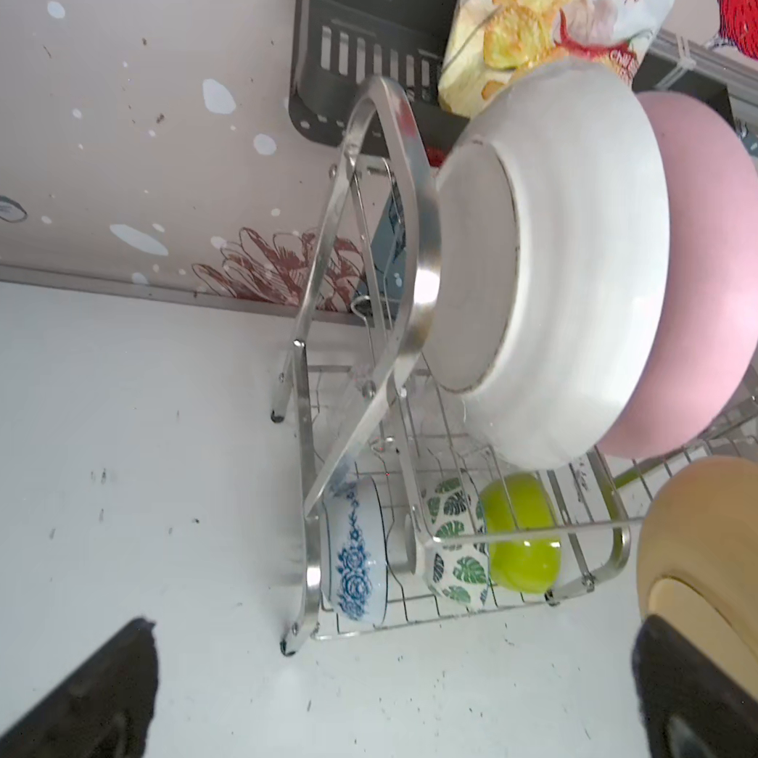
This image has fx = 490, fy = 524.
[request] Pick the one closer to the gripper's fingertips: the blue-floral bowl @ (354, 560) or the deep white plate @ (550, 273)?
[reply] The deep white plate
[request] The dish rack @ (426, 250) is fixed in place. Closer to the camera or farther from it: which way does the glossy lime bowl @ (525, 567) have to go to reach it?
[reply] Closer
[request] If the dish rack @ (426, 250) were picked up and set down at the deep white plate @ (550, 273), which way would it have moved across the image: left or right?
[reply] Right
[request] The pink plate @ (717, 273) is the target. Which way does the deep white plate @ (550, 273) have to move in the image to reach it, right or left?
[reply] Right
[request] To come in line with the gripper, should the glossy lime bowl @ (525, 567) be moved right or left in this photo?
[reply] Left
[request] Which direction in the image, down or up, should the pink plate @ (717, 273) be moved toward the glossy lime bowl @ (525, 567)?
[reply] Down
[request] Which direction on screen, down or up, brings the dish rack @ (426, 250) to the blue-floral bowl @ (354, 560)?
[reply] Down
